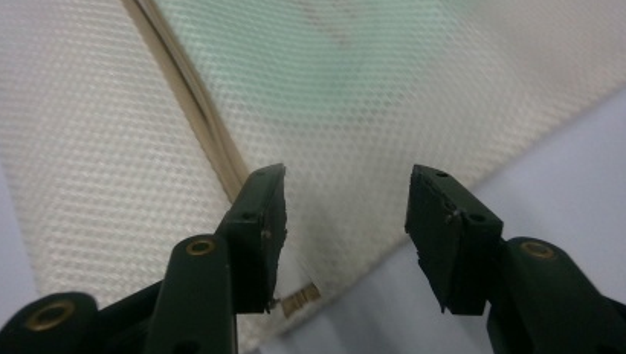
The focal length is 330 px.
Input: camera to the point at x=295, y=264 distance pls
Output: Around 13.0 centimeters
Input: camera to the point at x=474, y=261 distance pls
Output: Around 7.2 centimeters
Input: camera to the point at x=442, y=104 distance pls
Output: Around 15.4 centimeters
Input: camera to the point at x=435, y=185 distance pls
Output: Around 8.7 centimeters
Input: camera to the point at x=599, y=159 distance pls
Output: Around 14.9 centimeters
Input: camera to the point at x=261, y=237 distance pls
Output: Around 7.4 centimeters
